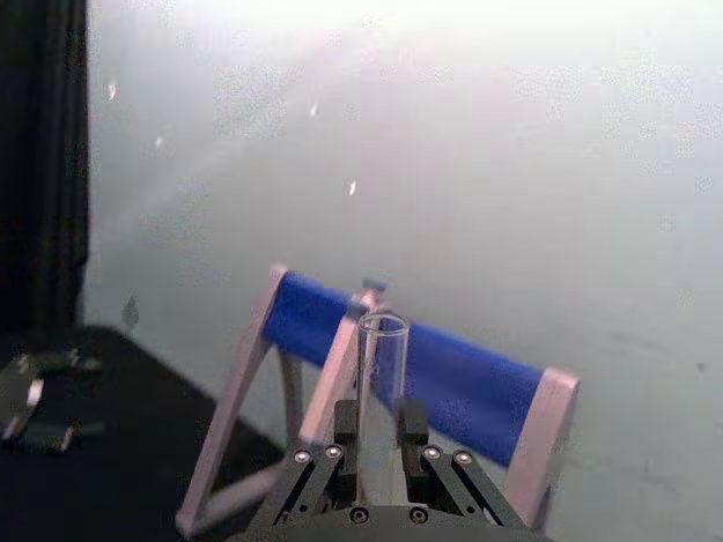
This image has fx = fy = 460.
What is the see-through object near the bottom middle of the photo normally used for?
It is normally used for holding small amounts of liquid or other samples in a lab.

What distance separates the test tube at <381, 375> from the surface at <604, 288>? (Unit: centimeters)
30.4 cm.

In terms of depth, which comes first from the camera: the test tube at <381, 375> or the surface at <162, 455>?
The test tube at <381, 375>.

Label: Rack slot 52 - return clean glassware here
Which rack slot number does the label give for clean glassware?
Slot 52

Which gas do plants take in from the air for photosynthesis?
Carbon dioxide

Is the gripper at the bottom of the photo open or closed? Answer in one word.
Closed

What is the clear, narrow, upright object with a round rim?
It is a test tube.

